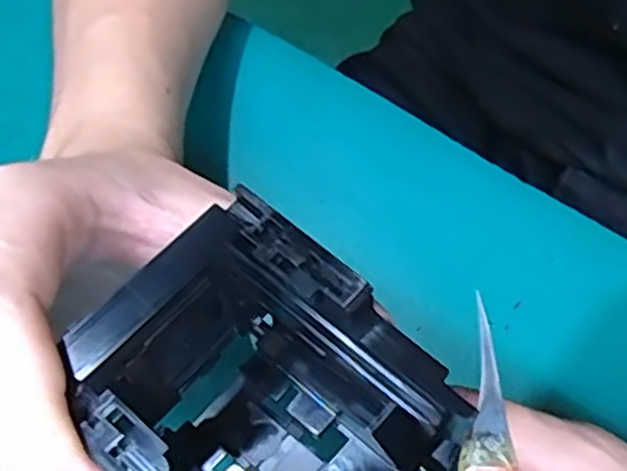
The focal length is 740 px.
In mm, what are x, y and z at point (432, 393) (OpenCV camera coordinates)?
(25, 32, 148)

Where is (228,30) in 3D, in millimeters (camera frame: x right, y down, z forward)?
(-39, -95, 363)

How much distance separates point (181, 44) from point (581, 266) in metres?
0.186

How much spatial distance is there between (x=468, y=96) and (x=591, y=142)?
0.296 feet

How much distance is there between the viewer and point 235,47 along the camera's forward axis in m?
0.362

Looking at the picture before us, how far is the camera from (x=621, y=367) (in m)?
0.290

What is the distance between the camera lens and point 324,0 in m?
0.527

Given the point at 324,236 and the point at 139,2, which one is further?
the point at 324,236

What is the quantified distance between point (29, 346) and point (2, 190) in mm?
45

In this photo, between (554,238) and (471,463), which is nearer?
(471,463)

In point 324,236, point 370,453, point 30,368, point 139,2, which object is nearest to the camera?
point 30,368

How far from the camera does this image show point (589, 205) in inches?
14.70

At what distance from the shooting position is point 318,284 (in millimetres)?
151

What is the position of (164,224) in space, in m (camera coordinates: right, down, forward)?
(-0.038, -0.002, 0.194)

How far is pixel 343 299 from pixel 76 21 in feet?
0.617

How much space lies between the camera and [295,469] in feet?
0.631

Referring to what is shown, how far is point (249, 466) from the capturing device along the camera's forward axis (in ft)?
0.640

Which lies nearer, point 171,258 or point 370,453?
point 171,258

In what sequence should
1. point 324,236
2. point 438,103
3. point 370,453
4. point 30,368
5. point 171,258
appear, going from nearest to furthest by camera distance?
point 30,368 → point 171,258 → point 370,453 → point 324,236 → point 438,103

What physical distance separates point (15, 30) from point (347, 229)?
0.638 feet

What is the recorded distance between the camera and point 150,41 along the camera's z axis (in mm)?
275

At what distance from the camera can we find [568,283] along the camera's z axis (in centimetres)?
30.7

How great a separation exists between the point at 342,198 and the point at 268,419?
144mm
